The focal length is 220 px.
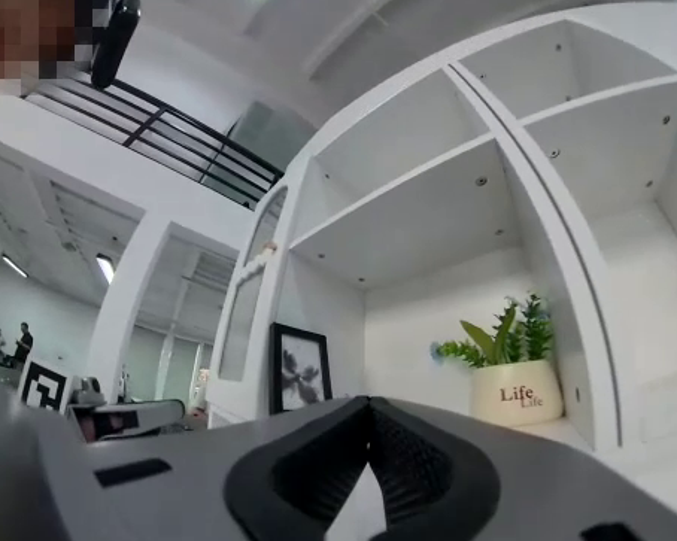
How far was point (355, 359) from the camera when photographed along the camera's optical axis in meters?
0.480

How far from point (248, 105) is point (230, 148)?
100.7 cm

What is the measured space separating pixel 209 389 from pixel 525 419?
62.6 cm

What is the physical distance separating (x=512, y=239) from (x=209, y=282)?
3253 mm

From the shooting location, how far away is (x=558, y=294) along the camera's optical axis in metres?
0.140

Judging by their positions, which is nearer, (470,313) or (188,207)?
(470,313)

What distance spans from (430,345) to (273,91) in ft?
12.040

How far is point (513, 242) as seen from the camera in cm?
33.7

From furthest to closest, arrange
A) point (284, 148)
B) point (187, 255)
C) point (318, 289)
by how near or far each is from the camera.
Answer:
1. point (284, 148)
2. point (187, 255)
3. point (318, 289)

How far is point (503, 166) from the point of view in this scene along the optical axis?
224 millimetres

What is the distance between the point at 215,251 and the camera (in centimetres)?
190.7

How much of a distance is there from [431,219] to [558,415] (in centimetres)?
32.0

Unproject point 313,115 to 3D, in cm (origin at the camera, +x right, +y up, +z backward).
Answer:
(-41.1, 227.3, -302.0)

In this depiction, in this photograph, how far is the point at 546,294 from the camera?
19.6 cm

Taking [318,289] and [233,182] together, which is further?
[233,182]

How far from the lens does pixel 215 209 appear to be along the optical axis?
5.997 feet

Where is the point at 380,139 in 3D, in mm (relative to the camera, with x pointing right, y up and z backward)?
(98, 331, -521)

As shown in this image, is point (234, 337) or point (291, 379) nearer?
point (291, 379)

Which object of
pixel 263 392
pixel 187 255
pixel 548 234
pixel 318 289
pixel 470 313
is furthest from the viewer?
pixel 187 255

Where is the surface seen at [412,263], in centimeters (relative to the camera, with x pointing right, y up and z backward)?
(15.0, 1.7, -44.2)

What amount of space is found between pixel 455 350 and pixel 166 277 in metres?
3.500

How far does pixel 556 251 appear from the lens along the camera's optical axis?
0.121 metres

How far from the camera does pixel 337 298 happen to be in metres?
0.500
